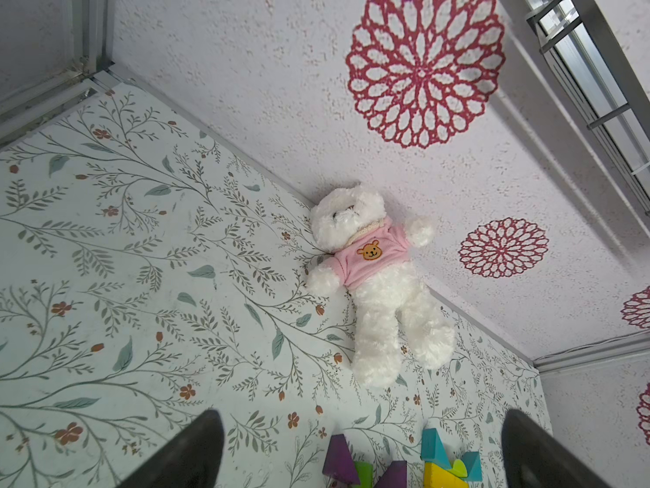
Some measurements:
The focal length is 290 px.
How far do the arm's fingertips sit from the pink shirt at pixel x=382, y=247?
381mm
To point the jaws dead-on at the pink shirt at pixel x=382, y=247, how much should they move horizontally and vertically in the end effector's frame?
Right: 25mm, down: 109mm
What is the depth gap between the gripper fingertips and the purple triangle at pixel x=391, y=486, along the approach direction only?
154mm
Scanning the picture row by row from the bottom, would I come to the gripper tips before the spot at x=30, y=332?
Yes
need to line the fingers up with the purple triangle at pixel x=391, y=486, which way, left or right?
Right
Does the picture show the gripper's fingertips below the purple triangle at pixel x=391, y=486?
No
